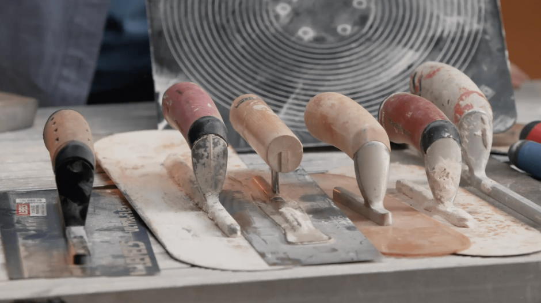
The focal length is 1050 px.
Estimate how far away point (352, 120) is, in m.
1.16
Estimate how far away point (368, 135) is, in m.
1.13
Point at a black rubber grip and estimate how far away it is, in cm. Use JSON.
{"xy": [438, 133], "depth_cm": 115.9}
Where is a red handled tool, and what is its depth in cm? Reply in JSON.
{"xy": [202, 146], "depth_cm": 113.6}
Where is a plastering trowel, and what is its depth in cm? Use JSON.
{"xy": [287, 198], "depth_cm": 121.2}
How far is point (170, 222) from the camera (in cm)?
114.1
